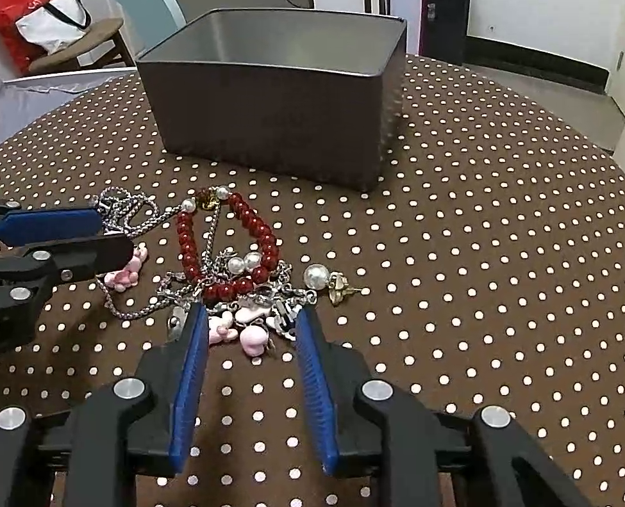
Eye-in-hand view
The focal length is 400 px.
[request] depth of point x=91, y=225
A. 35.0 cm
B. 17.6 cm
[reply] B.
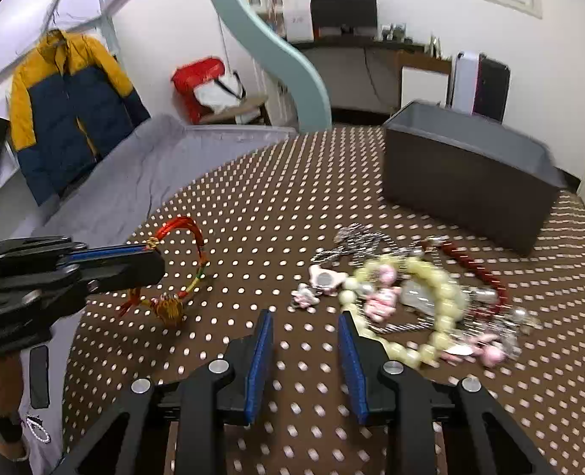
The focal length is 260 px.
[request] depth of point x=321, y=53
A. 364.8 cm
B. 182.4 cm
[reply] B.
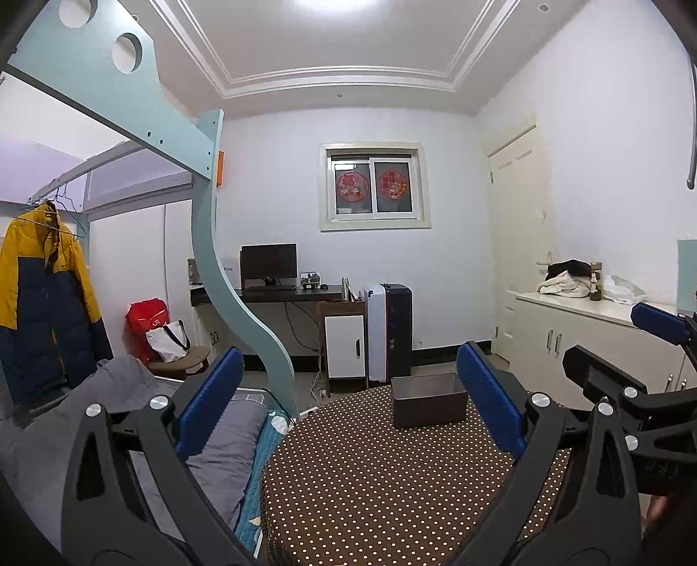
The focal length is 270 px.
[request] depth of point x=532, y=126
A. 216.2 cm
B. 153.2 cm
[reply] B.
